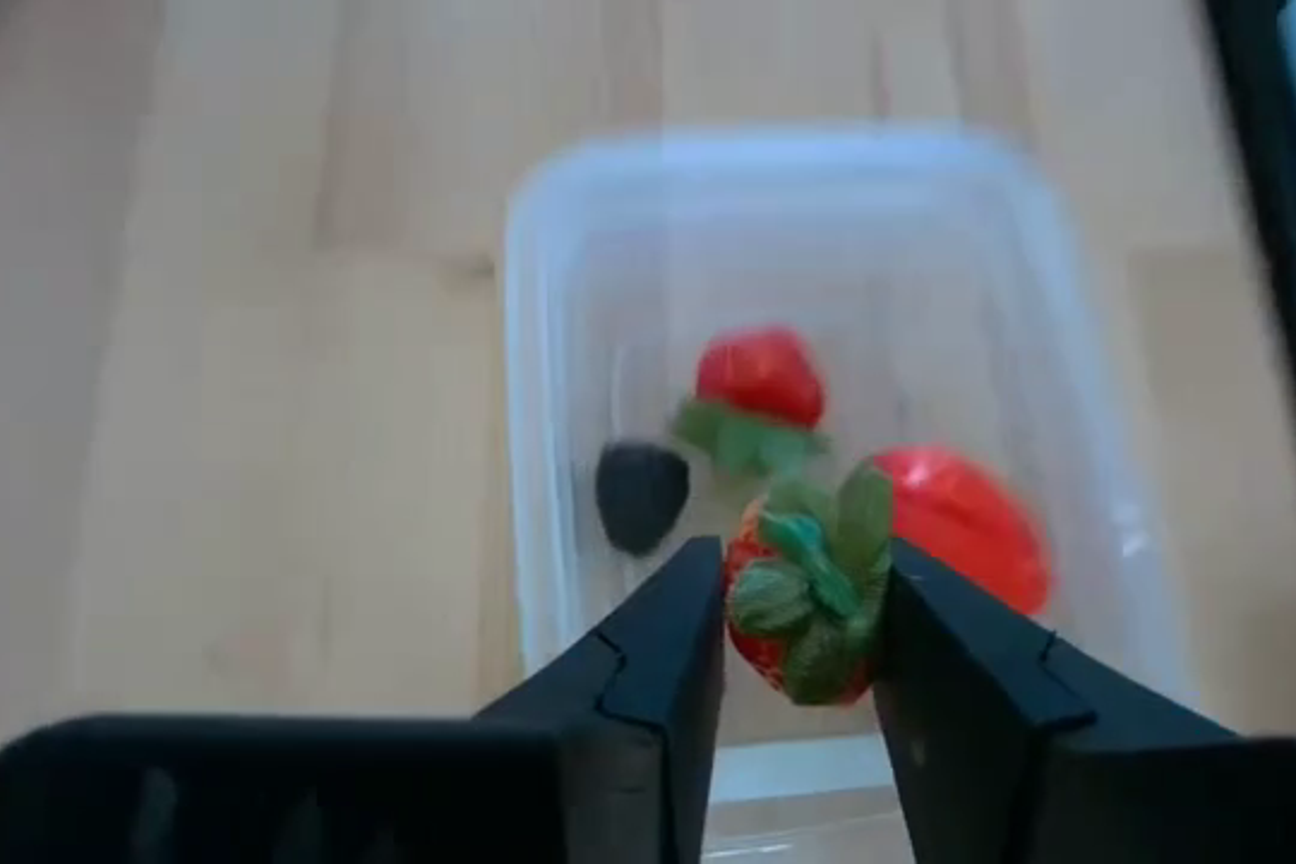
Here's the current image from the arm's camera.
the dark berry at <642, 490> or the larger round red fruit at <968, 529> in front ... The larger round red fruit.
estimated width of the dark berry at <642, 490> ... 2.2 cm.
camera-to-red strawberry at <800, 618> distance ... 9.1 cm.
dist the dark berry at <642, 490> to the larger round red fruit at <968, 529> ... 7.5 cm.
